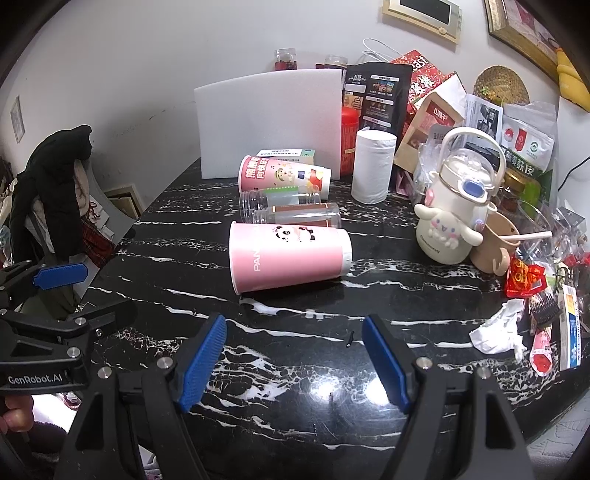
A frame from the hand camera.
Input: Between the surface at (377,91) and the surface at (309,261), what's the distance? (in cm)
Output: Roughly 41.6 cm in a straight line.
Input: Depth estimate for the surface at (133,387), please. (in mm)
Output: I'd estimate 60 mm.
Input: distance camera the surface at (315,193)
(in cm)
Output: It's roughly 35.9 cm from the lens.
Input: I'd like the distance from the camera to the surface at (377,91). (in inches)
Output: The surface at (377,91) sits about 14.7 in away.
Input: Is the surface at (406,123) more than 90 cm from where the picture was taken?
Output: No.
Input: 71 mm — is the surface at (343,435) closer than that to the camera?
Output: No.
